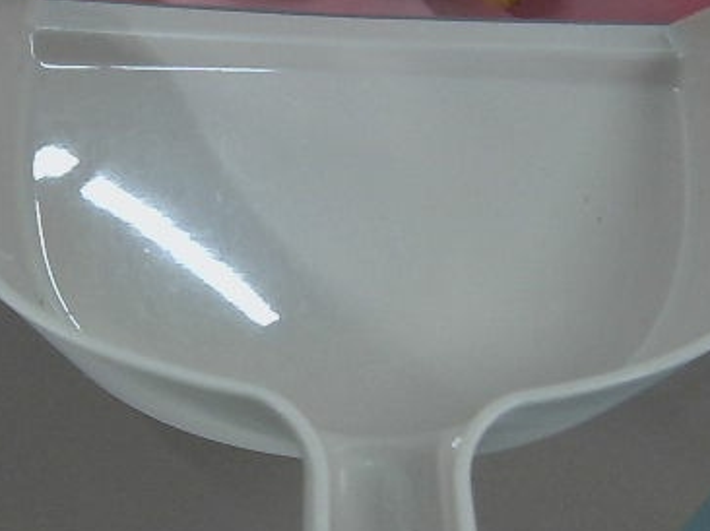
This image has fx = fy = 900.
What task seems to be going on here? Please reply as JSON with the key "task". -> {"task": "unclear, possibly picking up or handling a white scoop-shaped pan"}
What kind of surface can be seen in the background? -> A plain grey-brown surface
depth of the beige dustpan at (367,243)
[centimetres] Roughly is fine. -> The beige dustpan at (367,243) sits about 24 centimetres away.
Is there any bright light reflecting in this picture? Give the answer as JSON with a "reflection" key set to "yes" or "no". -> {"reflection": "yes"}
Work out how far the spot at (699,390) is from the camera's viewpoint. [centimetres] Roughly is fine. -> About 43 centimetres.
